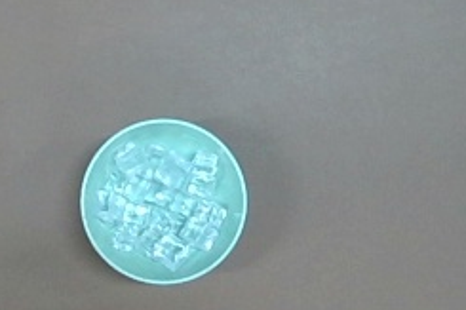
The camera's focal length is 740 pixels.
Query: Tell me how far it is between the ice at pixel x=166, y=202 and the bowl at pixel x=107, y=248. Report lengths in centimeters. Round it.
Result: Just about 6 centimeters.
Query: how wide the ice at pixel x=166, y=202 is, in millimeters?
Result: My estimate is 101 millimeters.
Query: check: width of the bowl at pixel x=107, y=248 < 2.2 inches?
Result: No.
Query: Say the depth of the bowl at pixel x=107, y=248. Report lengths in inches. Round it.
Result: The camera is 24 inches from the bowl at pixel x=107, y=248.
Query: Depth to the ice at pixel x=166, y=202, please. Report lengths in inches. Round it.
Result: About 24 inches from the camera.
